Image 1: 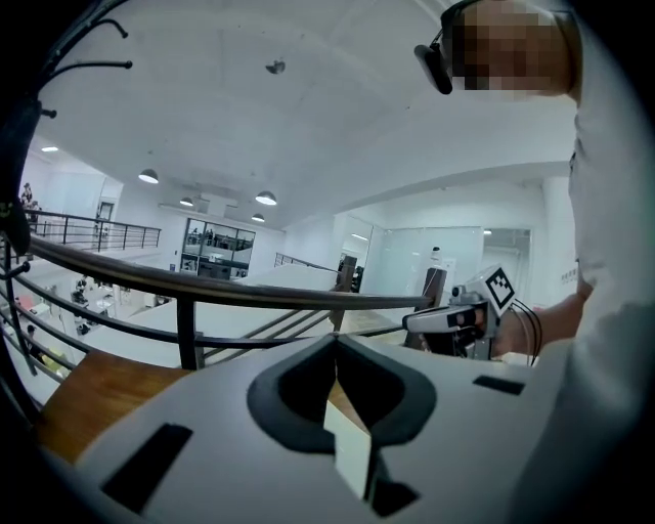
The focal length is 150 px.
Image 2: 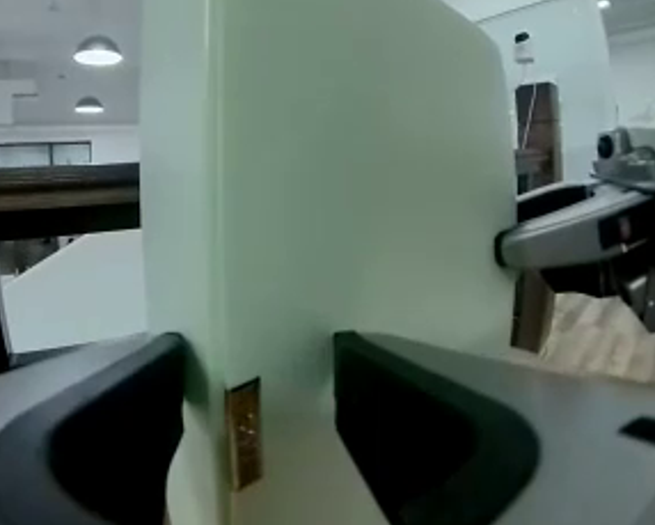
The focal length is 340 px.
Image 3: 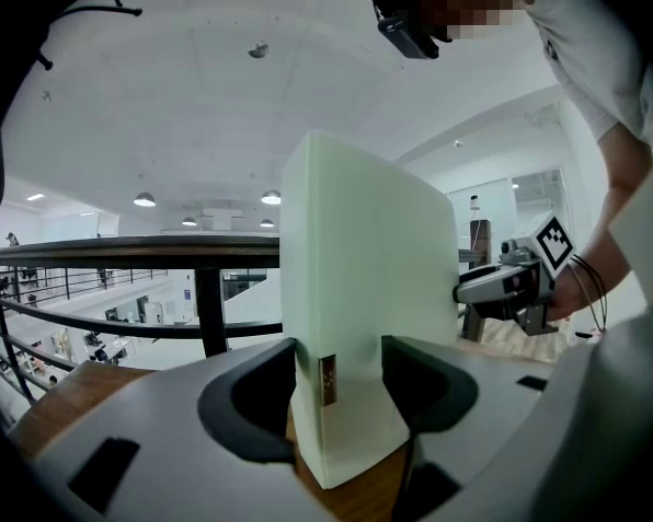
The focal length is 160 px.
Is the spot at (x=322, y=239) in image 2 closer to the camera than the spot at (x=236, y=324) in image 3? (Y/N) Y
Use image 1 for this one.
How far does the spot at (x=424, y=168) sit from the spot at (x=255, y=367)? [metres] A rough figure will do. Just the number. 2.0
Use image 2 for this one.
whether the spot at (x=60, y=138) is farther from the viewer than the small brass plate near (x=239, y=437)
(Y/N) Y
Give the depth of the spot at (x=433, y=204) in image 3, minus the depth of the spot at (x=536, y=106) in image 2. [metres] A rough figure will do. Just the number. -1.1
